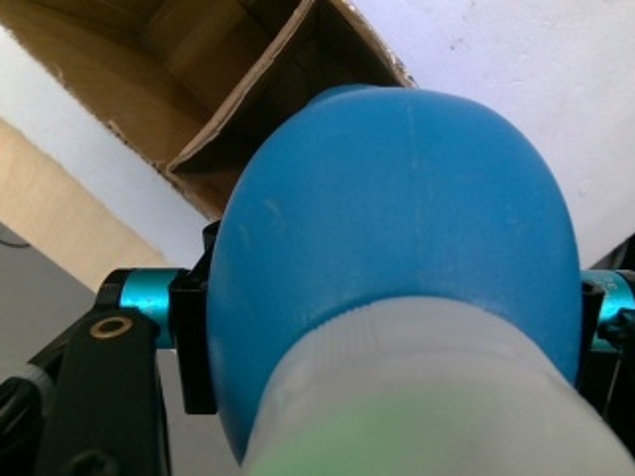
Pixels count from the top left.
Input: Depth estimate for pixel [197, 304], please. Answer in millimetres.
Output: 100 millimetres
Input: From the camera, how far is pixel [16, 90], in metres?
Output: 0.342 metres
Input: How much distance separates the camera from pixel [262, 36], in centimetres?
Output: 31.6 centimetres
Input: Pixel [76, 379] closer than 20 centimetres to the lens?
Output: yes
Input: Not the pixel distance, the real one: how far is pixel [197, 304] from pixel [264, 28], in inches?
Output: 10.7 inches
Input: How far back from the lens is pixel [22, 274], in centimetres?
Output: 121.0 centimetres
